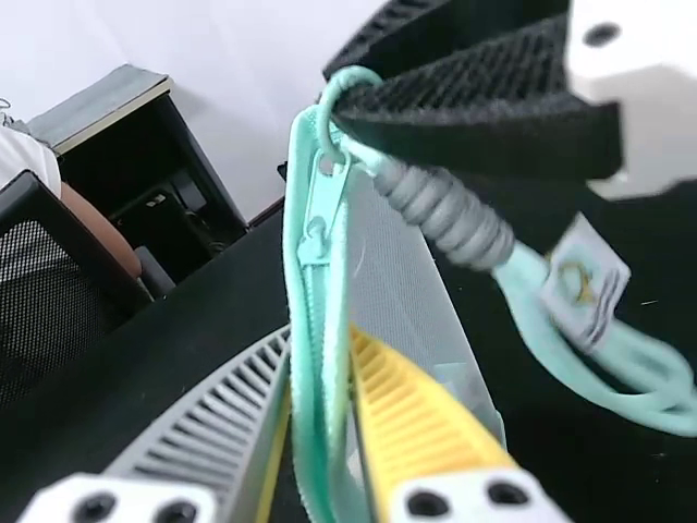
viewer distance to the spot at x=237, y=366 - 0.112 m
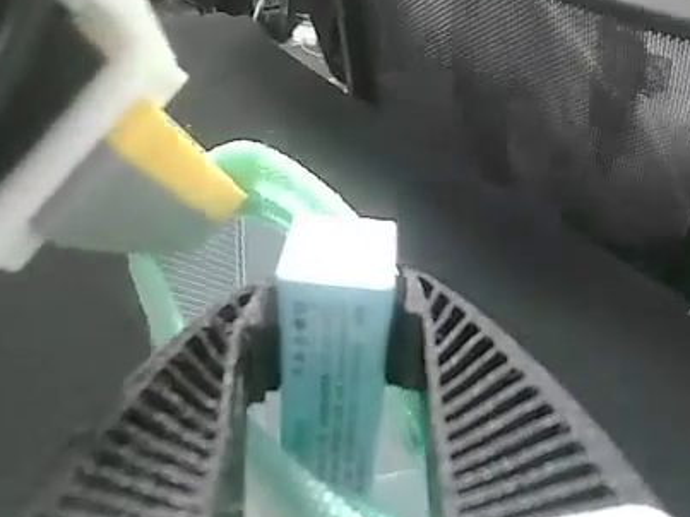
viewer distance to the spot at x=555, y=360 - 0.425 m
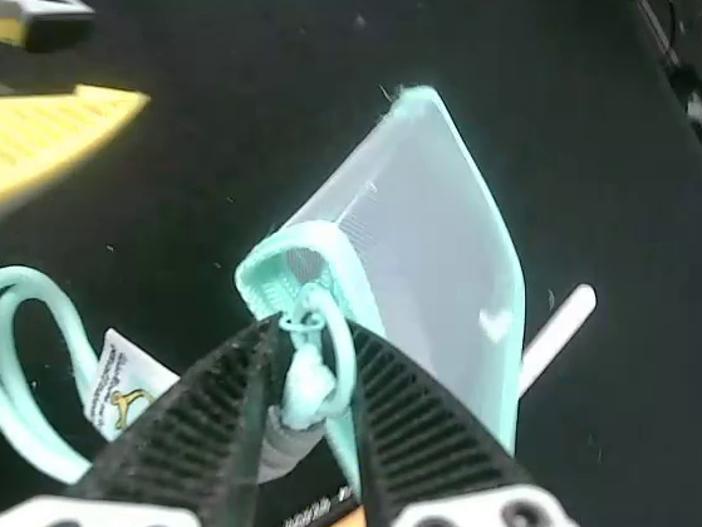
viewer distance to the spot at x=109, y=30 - 0.283 m
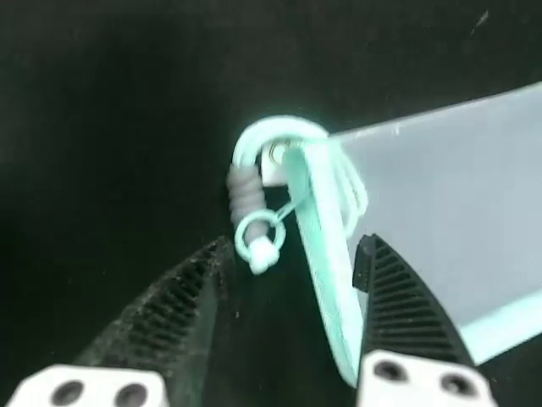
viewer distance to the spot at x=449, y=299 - 0.204 m
